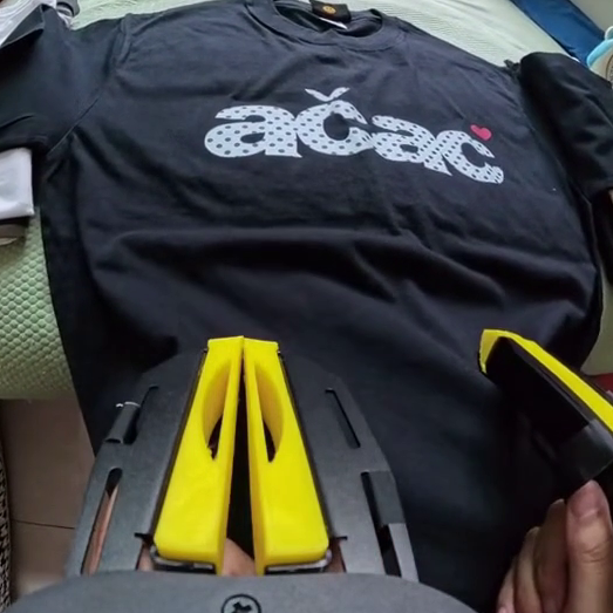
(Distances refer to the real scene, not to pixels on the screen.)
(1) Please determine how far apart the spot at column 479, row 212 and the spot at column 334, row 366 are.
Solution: 18.6 centimetres
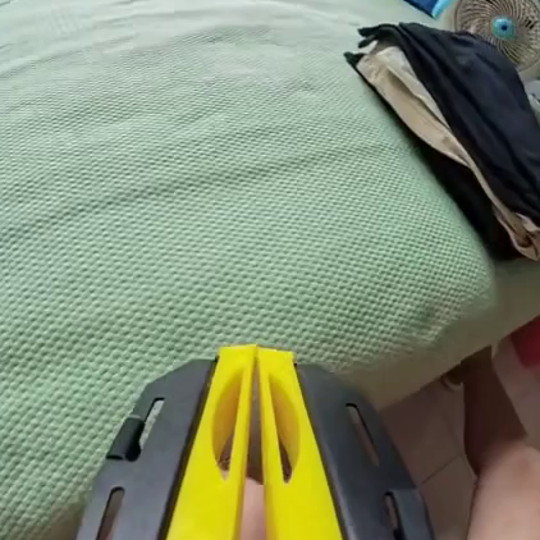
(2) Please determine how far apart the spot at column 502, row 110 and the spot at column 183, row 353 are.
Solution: 42.4 centimetres
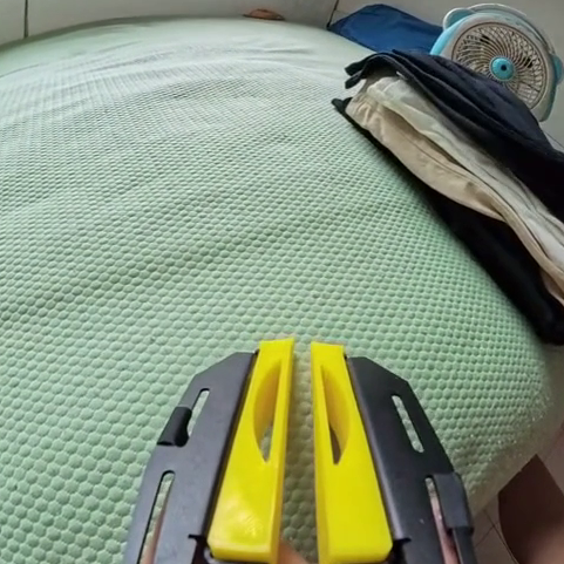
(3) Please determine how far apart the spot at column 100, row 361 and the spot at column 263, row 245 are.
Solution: 12.2 centimetres
